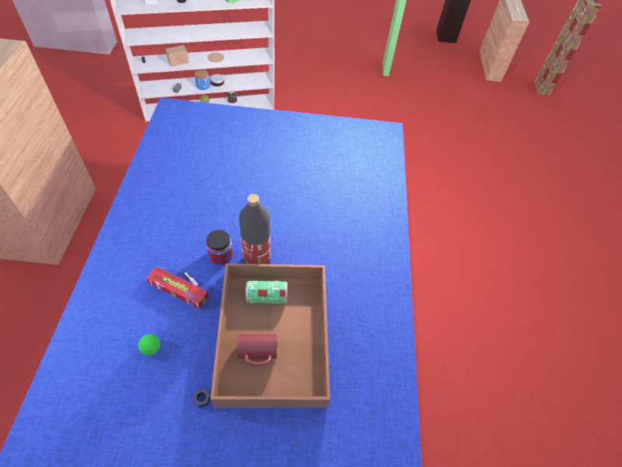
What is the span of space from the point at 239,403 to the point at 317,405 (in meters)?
0.20

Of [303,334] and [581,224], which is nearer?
[303,334]

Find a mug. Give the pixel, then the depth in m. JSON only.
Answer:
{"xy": [256, 348], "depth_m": 1.225}

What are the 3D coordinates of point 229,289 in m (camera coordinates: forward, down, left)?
(1.393, 0.174, 0.250)

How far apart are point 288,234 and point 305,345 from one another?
0.40 metres

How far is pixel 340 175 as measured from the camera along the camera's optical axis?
5.622 ft

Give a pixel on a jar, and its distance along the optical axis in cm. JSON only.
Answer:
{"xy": [219, 247], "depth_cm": 137.3}

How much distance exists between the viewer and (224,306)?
129.9 centimetres

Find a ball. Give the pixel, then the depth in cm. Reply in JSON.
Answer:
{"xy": [149, 345], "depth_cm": 122.3}

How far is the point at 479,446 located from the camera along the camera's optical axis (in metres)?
1.80

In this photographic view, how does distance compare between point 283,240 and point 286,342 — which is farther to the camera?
point 283,240

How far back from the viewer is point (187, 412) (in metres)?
1.18

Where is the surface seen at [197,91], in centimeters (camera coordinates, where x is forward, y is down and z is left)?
(271.8, -85.2, 68.4)

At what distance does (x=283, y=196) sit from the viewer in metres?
1.63

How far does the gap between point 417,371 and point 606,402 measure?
2.650 ft

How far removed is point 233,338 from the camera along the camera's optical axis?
1.30 m

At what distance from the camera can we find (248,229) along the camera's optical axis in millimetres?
1256

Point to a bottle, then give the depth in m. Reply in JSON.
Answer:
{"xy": [255, 232], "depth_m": 1.265}

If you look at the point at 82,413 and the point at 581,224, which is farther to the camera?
the point at 581,224

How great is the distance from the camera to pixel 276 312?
135.9cm

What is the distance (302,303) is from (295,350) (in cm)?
15.0
